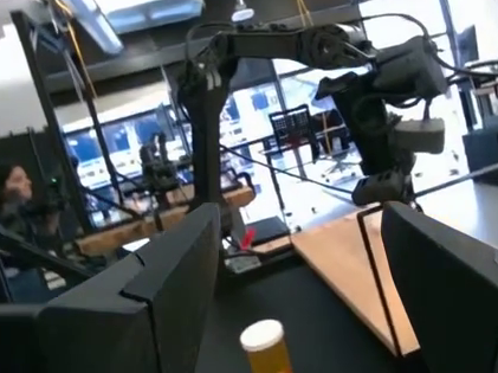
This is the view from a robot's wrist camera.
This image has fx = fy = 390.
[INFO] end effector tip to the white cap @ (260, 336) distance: 33.3 cm
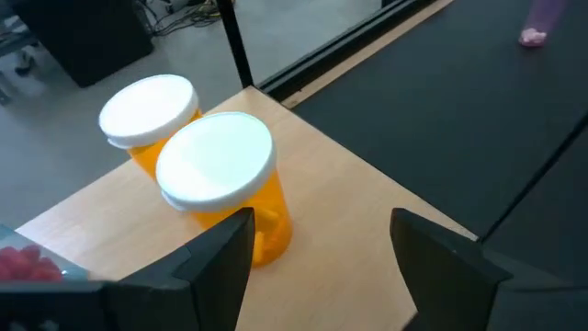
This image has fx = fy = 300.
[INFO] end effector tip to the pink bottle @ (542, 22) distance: 32.7 cm
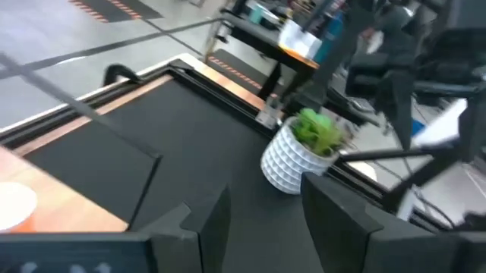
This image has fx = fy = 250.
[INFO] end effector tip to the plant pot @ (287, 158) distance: 40.0 cm
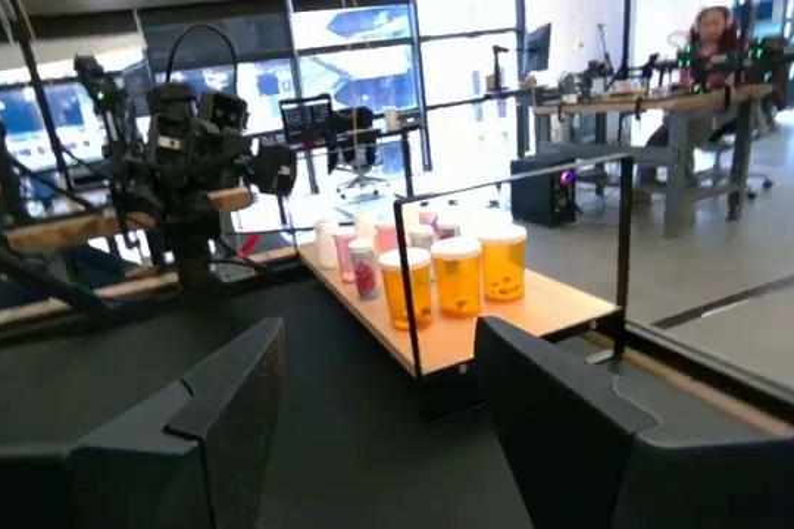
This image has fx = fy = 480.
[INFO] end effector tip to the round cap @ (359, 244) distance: 44.1 cm
